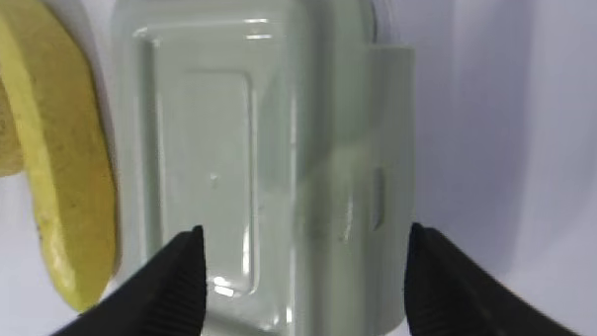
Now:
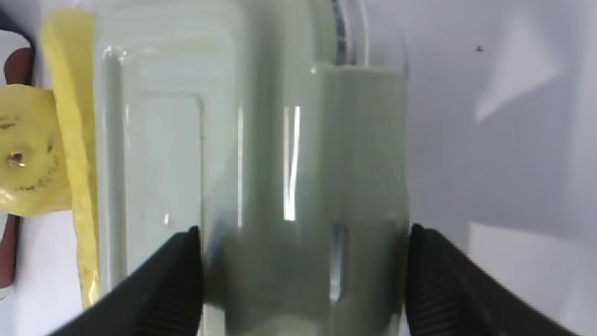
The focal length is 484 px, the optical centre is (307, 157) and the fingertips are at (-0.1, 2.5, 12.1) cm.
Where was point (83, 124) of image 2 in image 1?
[33, 84]
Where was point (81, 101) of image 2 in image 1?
[31, 64]
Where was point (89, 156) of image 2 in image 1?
[43, 114]
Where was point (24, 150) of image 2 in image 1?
out of view
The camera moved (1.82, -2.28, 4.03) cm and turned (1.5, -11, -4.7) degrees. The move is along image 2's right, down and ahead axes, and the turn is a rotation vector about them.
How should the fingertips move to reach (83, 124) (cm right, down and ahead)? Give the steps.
Match in image 1: (33, 84)
Lens distortion: small
With the camera's turn undone = (33, 84) rotated by (-1.5, 11, 4.7) degrees = (151, 86)
Parallax in x = 151 − 83 = 68 px
Pixels from centre = 151 − 307 = -156 px
Depth = (focal length × move right − pixels from centre × move ahead) ÷ parallax = (484 × 1.82 − (-156) × 4.03) ÷ 68 = (880.88 − (-628.68)) ÷ 68 = 1509.56 ÷ 68 = 22.2 cm
Right of the camera = (x − centre x) × depth ÷ focal length = (83 − 307) × 22.2 ÷ 484 = -10.3 cm
Down from the camera = (y − centre y) × depth ÷ focal length = (124 − 157) × 22.2 ÷ 484 = -1.5 cm
From the fingertips = (right, down, depth) − fingertips = (-10.3, -1.5, 22.2) − (-0.1, 2.5, 12.1) = (-10.2, -4.0, 10.1) cm
Would closing now pinch that exact spot? no
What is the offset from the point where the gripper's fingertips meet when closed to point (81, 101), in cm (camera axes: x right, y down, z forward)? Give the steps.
Match in image 1: (31, 64)
Lens distortion: small
With the camera's turn undone = (31, 64) rotated by (-1.5, 11, 4.7) degrees = (151, 67)
Parallax in x = 151 − 81 = 70 px
Pixels from centre = 151 − 307 = -156 px
Depth = (focal length × move right − pixels from centre × move ahead) ÷ parallax = (484 × 1.82 − (-156) × 4.03) ÷ 70 = (880.88 − (-628.68)) ÷ 70 = 1509.56 ÷ 70 = 21.6 cm
Right of the camera = (x − centre x) × depth ÷ focal length = (81 − 307) × 21.6 ÷ 484 = -10.1 cm
Down from the camera = (y − centre y) × depth ÷ focal length = (101 − 157) × 21.6 ÷ 484 = -2.5 cm
From the fingertips = (right, down, depth) − fingertips = (-10.1, -2.5, 21.6) − (-0.1, 2.5, 12.1) = (-10.0, -5.0, 9.5) cm
Would closing now pinch that exact spot? no
